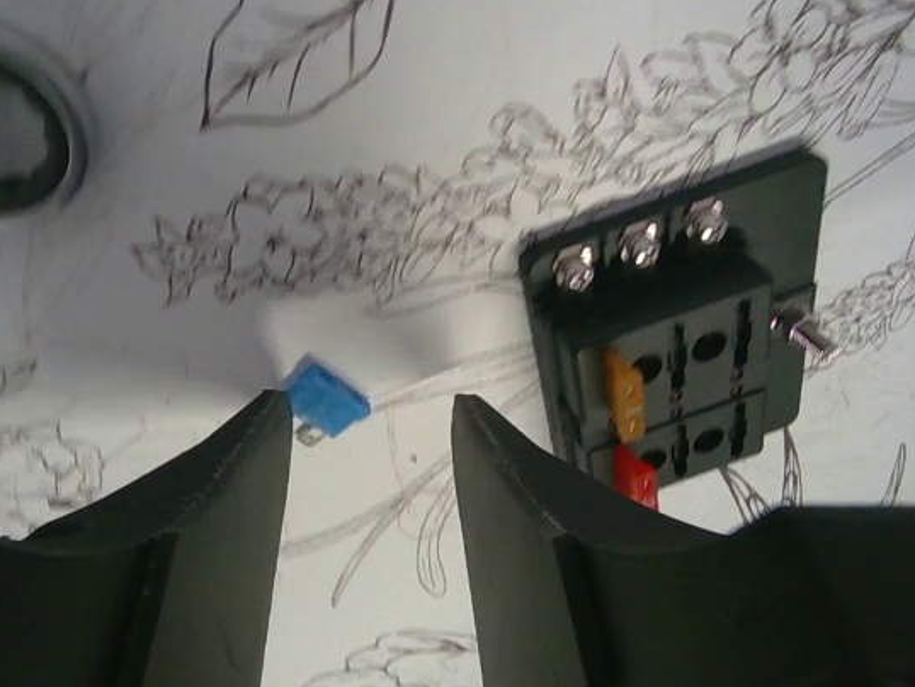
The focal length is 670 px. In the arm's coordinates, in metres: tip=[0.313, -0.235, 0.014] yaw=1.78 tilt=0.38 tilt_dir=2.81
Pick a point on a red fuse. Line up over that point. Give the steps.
Red fuse: pixel (635, 476)
Where the gripper would land: (343, 385)
Error right in the image ≈ 0.062 m
Error up in the image ≈ -0.013 m
Image right, in the arm's axes = (cos(yaw), sin(yaw)) = (cos(1.78), sin(1.78)) = (-0.208, 0.978)
Image up, in the arm's axes = (-sin(yaw), cos(yaw)) = (-0.978, -0.208)
Move = error right × image right + error up × image up = 0.062 × (-0.208, 0.978) + (-0.013) × (-0.978, -0.208) = (0.000, 0.063) m
Target = tip + move = (0.313, -0.235) + (0.000, 0.063) = (0.313, -0.172) m
Length of the move = √(0.000² + 0.063²) = 0.063 m
Lined up before moving (within 0.02 m)? 0.063 ≥ 0.02, so no
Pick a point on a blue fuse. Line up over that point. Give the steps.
Blue fuse: pixel (329, 403)
Where the gripper would land: (343, 385)
Error right in the image ≈ -0.004 m
Error up in the image ≈ -0.005 m
Image right, in the arm's axes = (cos(yaw), sin(yaw)) = (cos(1.78), sin(1.78)) = (-0.208, 0.978)
Image up, in the arm's axes = (-sin(yaw), cos(yaw)) = (-0.978, -0.208)
Move = error right × image right + error up × image up = -0.004 × (-0.208, 0.978) + (-0.005) × (-0.978, -0.208) = (0.006, -0.003) m
Target = tip + move = (0.313, -0.235) + (0.006, -0.003) = (0.319, -0.238) m
Length of the move = √(0.006² + (-0.003)²) = 0.007 m
Lined up before moving (within 0.02 m)? 0.007 < 0.02, so yes
